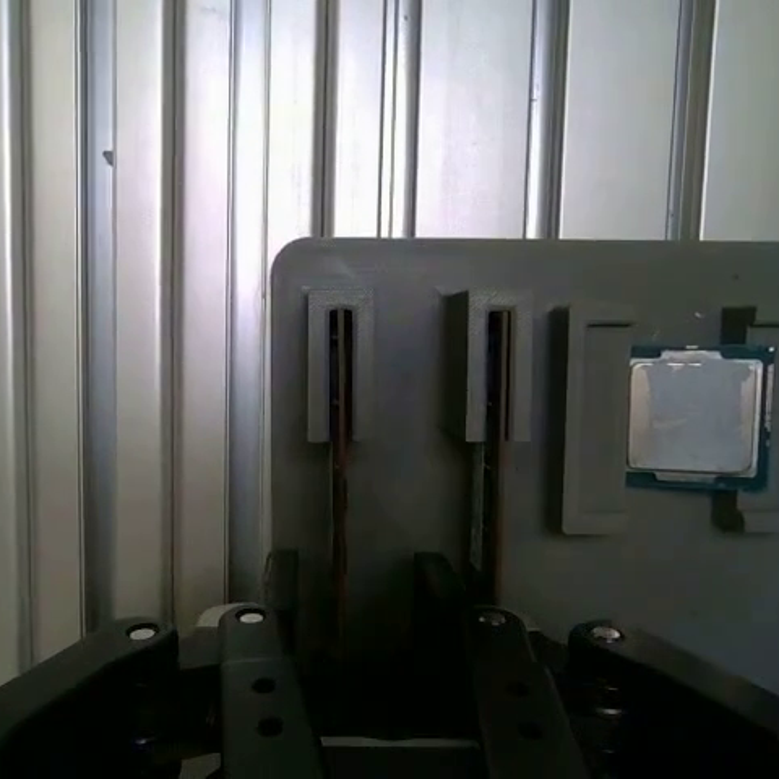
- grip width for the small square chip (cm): 3.3
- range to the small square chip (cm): 15.9
